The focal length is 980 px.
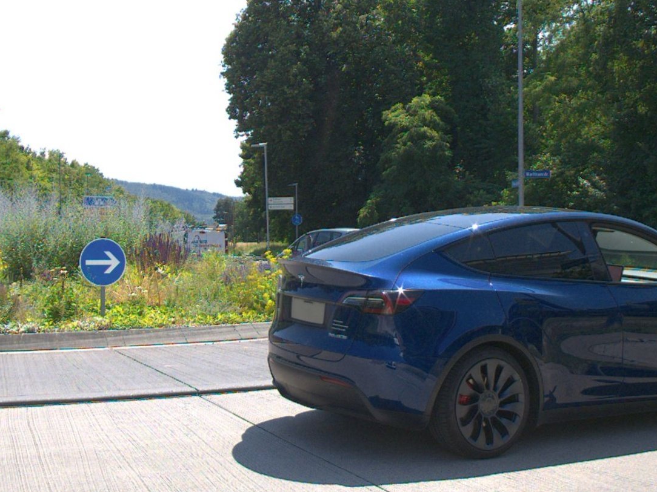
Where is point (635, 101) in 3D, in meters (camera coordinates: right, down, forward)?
(12.15, -5.48, 39.38)

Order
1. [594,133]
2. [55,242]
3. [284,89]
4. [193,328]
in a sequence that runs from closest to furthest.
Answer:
[193,328], [55,242], [594,133], [284,89]

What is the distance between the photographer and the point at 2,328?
1110cm

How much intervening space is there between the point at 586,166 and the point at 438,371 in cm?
3738

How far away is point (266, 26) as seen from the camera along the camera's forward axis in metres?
59.3

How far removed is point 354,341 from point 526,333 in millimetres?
1222

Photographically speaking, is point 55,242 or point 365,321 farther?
point 55,242

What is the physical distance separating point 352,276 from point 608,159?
35627mm

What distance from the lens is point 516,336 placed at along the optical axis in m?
6.55

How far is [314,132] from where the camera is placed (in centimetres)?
6124

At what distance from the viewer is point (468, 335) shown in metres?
6.36

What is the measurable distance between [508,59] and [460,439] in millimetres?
63493

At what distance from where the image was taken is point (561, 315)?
686cm

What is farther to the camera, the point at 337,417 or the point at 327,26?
the point at 327,26

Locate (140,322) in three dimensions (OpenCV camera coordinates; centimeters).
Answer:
(-229, 89, 1185)

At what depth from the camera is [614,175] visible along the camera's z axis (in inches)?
1564

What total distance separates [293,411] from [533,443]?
1816 mm

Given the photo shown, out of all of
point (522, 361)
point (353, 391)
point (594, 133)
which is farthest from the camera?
point (594, 133)

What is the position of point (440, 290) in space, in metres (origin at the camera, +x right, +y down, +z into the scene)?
(0.72, 0.27, 6.39)

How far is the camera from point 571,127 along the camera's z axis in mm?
44527

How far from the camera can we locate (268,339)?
6611 millimetres

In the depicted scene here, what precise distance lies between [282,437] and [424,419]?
121 cm

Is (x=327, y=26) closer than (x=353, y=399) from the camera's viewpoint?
No
